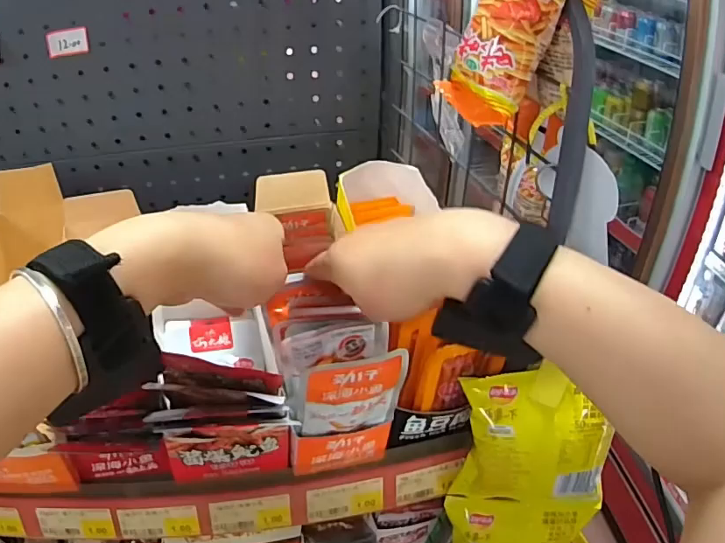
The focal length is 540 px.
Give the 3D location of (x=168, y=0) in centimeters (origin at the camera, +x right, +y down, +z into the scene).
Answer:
(-16.1, -23.8, 40.5)

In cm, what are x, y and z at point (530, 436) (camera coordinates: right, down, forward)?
(12.1, 11.4, 35.0)

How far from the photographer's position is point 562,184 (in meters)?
0.305

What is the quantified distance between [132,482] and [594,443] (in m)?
0.334

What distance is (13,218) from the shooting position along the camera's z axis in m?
0.413

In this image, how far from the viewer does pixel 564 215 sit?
312 millimetres

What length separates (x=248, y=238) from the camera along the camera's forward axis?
0.865 feet

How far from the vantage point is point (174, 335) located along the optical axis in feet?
1.480

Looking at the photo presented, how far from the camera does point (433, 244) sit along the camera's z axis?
26.8 centimetres

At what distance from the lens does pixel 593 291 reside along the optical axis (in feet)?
0.784

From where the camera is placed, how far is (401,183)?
50.0cm

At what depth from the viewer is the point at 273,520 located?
38.5cm

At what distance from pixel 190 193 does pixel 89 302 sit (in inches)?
13.98

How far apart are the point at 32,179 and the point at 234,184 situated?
20.4 cm

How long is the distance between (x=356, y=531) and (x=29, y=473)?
340 mm

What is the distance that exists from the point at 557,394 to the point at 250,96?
377mm

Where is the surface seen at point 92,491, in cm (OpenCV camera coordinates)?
(-18.8, 17.3, 34.1)
